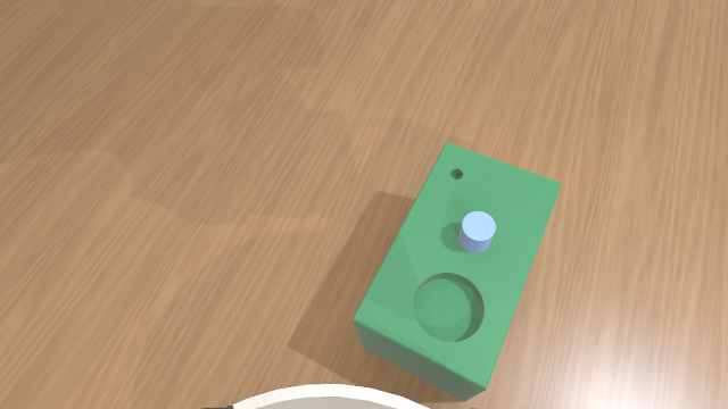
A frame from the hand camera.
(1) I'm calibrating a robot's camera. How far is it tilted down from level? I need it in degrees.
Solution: Approximately 61°
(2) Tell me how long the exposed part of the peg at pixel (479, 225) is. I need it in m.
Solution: Approximately 0.010 m
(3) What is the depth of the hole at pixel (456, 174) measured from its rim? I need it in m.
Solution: Approximately 0.004 m
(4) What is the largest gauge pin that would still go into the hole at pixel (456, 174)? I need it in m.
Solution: Approximately 0.005 m
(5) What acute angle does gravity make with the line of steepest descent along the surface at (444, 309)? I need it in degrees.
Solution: Approximately 90°
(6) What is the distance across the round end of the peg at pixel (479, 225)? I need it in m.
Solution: Approximately 0.010 m
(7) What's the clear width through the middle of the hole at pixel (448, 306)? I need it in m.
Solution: Approximately 0.022 m
